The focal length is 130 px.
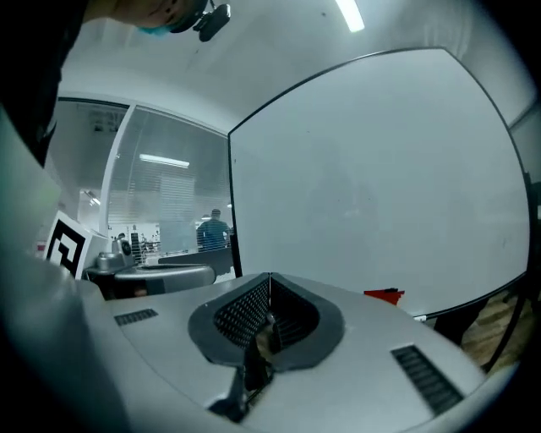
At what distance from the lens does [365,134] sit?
0.267 metres

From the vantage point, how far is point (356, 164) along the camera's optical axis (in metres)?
0.283

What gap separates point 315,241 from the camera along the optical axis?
1.078 feet

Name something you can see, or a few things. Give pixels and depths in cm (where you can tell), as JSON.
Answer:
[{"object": "eraser", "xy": [385, 294]}, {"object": "whiteboard", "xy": [381, 186], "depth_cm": 24.5}]

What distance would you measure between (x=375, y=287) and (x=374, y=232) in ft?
0.451

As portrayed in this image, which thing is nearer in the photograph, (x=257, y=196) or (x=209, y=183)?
(x=257, y=196)

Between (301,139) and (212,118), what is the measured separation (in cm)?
153.7

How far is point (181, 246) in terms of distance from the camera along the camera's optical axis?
1013 millimetres

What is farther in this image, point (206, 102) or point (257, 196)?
point (206, 102)

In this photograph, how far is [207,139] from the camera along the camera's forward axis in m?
1.313

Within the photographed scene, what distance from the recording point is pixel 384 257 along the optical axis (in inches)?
8.98

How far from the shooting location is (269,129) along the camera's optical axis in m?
0.459

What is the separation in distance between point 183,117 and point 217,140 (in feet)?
1.677

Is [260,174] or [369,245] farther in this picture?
[260,174]

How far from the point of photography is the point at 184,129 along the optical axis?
1134 millimetres

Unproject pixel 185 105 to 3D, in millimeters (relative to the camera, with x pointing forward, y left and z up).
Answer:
(1050, 962, 1234)

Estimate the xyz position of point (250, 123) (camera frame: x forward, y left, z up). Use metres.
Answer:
(0.528, 0.087, 0.422)

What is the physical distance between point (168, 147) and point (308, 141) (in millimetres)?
1401
